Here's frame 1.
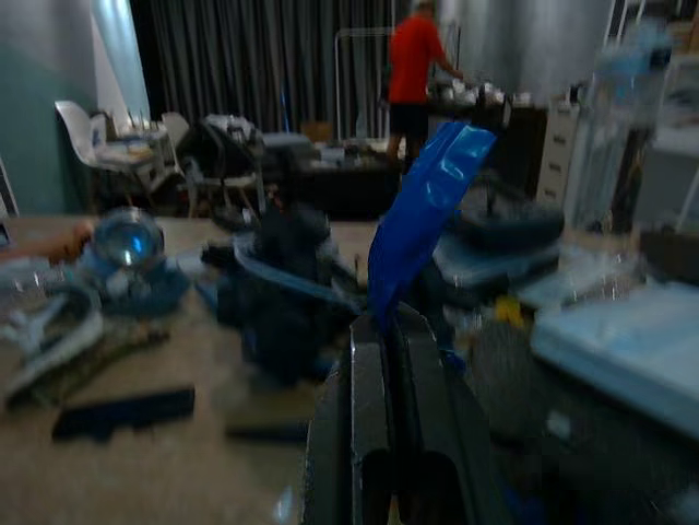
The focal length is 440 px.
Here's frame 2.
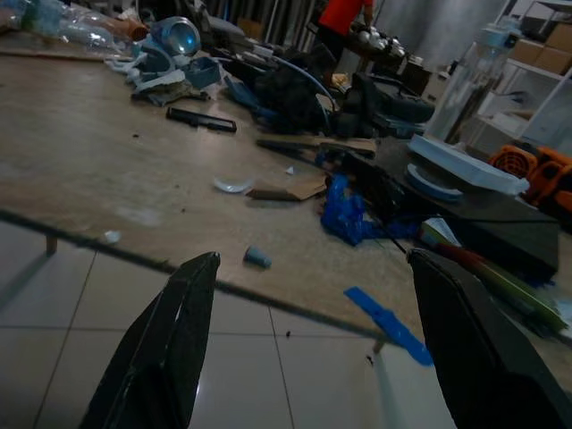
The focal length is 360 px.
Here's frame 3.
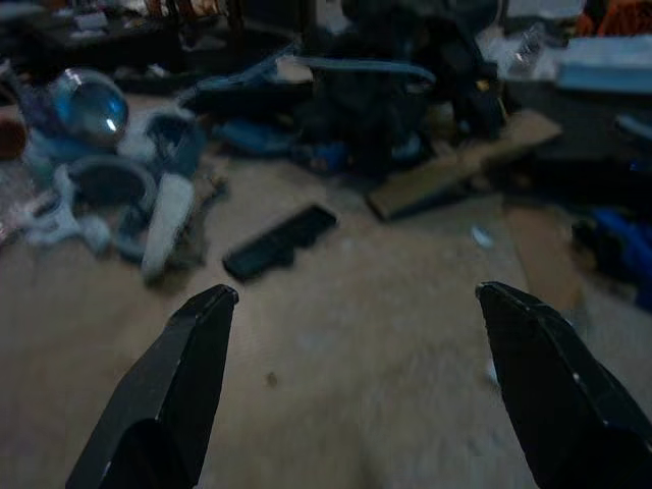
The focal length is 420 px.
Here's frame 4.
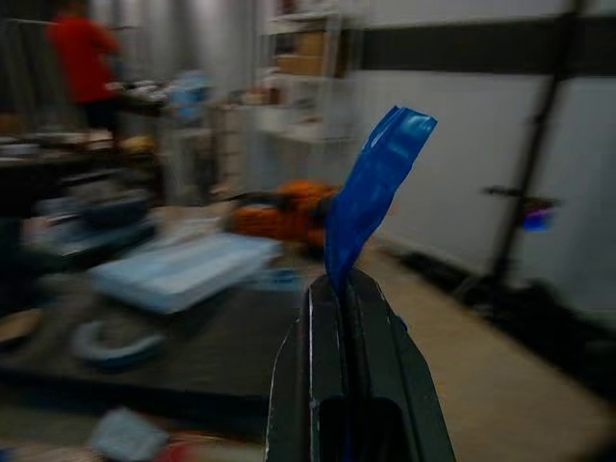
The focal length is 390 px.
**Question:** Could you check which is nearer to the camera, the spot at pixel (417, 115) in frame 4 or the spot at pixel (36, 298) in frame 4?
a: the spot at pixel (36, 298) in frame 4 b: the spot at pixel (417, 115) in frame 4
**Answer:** b

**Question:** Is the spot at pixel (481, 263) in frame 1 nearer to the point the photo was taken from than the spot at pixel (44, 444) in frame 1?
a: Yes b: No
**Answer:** b

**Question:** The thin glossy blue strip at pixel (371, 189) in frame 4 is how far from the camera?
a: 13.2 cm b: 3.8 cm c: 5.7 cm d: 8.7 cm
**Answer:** d

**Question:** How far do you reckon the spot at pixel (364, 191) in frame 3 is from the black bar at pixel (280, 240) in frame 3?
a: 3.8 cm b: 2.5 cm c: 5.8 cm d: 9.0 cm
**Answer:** d

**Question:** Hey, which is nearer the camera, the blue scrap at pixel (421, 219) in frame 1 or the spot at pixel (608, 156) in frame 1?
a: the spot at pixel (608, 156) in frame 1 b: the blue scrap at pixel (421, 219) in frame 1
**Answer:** b

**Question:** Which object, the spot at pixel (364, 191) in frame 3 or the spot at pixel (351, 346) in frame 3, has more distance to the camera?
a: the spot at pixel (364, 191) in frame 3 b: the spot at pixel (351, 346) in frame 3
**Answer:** a

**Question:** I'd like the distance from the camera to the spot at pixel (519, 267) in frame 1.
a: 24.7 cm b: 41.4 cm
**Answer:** b

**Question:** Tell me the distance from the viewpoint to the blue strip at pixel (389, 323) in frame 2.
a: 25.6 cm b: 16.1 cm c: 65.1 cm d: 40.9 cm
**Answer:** a

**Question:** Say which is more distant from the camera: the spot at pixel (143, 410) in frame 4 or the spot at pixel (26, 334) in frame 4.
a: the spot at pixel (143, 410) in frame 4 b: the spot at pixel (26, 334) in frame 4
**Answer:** b

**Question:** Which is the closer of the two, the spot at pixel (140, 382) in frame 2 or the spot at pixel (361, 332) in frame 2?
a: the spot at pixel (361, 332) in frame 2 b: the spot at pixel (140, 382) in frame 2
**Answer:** b

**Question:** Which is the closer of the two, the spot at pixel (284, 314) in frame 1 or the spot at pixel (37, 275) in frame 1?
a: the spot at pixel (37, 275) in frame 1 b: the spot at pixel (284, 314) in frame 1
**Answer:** b

